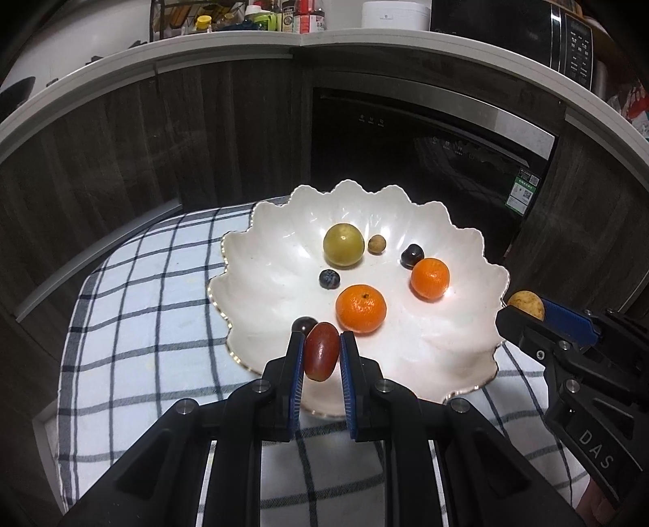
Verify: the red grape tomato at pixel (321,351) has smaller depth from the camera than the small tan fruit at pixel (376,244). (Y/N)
Y

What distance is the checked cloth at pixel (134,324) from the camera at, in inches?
It's 8.8 in away.

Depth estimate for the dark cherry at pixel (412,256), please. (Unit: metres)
About 0.284 m from the camera.

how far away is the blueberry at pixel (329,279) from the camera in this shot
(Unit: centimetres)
The blueberry at pixel (329,279) sits about 26.6 cm away.

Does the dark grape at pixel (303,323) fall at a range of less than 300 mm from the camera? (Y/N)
Y

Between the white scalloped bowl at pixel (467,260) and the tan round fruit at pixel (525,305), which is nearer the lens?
The tan round fruit.

